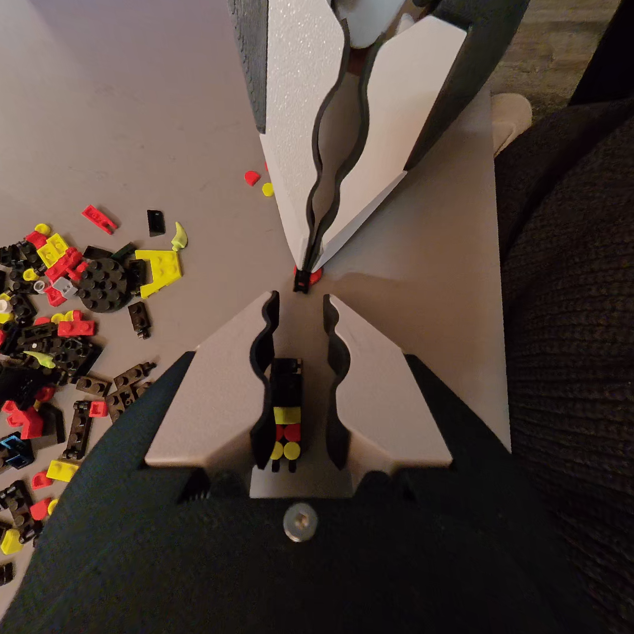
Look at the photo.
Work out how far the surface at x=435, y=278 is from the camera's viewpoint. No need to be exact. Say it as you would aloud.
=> Seven inches
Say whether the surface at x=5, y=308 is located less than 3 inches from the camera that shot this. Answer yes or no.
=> No
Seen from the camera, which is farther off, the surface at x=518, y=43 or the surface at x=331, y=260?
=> The surface at x=518, y=43
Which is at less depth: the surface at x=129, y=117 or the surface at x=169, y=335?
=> The surface at x=169, y=335
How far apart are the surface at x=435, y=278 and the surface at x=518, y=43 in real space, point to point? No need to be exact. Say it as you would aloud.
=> Sixty-three inches
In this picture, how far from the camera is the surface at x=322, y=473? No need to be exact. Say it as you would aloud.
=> Six inches
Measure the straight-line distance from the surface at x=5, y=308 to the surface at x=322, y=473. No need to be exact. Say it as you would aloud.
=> Eight inches
